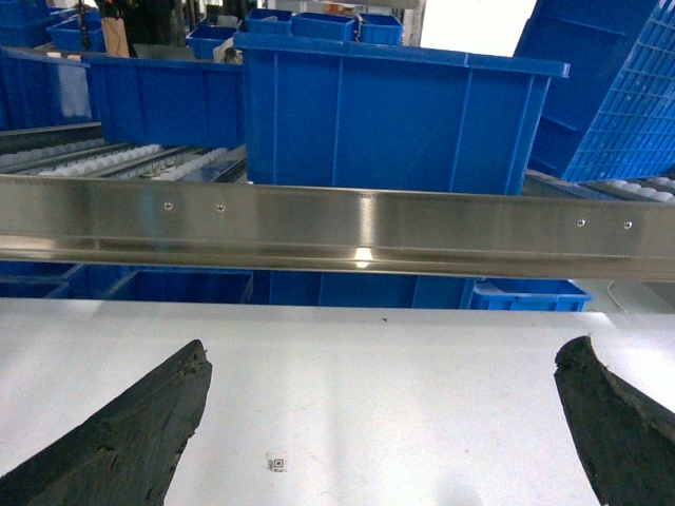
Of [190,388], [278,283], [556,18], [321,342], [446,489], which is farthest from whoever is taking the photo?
[278,283]

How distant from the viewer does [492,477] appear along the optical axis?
1.208 feet

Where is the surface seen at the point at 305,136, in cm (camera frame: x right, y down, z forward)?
(-4.2, -13.5, 45.3)

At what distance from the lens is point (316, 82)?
1.410 ft

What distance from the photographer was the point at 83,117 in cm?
105.7

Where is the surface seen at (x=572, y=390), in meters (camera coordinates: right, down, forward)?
(0.051, 0.029, 0.093)

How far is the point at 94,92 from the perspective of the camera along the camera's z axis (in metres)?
0.872

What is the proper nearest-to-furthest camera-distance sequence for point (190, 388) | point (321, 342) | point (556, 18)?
point (190, 388), point (321, 342), point (556, 18)

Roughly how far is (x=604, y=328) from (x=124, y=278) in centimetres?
106.3

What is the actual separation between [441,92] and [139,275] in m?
0.964

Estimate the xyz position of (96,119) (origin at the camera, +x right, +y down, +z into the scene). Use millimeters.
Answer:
(-646, -372, 1093)

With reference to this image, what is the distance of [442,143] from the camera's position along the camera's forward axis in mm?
464

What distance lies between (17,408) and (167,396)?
442mm

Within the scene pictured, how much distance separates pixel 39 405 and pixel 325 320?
310 millimetres

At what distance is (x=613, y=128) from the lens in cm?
66.6

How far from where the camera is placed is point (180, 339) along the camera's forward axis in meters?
0.496

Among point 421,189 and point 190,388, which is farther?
point 421,189

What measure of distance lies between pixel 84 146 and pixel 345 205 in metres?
0.714

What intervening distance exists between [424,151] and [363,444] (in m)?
0.311

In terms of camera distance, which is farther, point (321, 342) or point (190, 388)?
point (321, 342)

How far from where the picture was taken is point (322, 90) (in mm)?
433

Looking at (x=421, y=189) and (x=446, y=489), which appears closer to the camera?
(x=446, y=489)

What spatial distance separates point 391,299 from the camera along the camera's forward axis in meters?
0.856
